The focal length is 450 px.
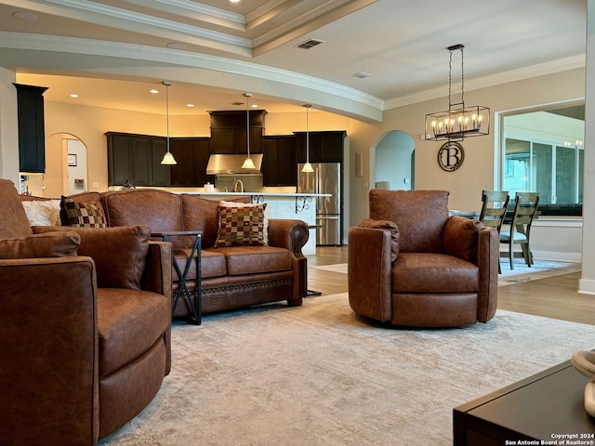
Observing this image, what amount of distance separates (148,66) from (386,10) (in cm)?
305

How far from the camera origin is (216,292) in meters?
3.30

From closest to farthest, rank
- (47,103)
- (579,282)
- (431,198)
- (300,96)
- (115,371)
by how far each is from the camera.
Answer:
(115,371), (431,198), (579,282), (300,96), (47,103)

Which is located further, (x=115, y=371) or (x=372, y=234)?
(x=372, y=234)

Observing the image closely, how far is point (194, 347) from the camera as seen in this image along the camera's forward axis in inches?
103

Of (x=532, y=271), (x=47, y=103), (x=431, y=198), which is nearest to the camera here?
(x=431, y=198)

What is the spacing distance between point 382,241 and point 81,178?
1003 centimetres

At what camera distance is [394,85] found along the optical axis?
7688 millimetres

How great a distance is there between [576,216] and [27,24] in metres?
7.50

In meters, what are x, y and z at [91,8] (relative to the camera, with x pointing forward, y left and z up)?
(4.77, 2.17, 2.26)

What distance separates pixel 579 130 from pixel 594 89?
12.1 feet

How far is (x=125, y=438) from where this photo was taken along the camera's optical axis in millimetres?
1579

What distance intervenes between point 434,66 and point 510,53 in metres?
1.03

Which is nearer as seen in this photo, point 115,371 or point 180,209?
point 115,371

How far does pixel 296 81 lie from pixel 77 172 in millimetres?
6648

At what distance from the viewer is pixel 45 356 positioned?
1340 millimetres

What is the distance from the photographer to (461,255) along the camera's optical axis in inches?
123

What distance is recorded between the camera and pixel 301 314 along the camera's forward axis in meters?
3.43

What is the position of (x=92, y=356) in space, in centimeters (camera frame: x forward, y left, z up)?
(140, 64, -41)

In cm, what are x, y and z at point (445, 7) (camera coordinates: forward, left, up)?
(470, -154, 224)

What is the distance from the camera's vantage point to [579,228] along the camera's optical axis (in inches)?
259

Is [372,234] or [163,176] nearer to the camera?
[372,234]

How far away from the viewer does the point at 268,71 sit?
6.80m
